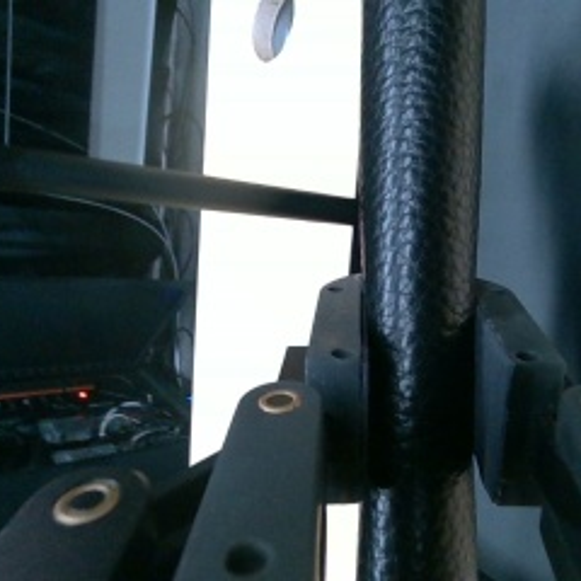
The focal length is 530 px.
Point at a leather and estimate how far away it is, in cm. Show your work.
Position in the image: (422, 35)
Edges: (367, 288), (474, 290)
Apparent span = √((474 − 367)² + (290 − 288)²) = 107 px
Actual span ≈ 1.9 cm
Distance = focal length × actual span ÷ apparent span = 530 × 1.9 ÷ 107 = 9.4 cm
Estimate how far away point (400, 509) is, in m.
0.089
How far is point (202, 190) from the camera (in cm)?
17.5
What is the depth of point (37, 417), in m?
1.717
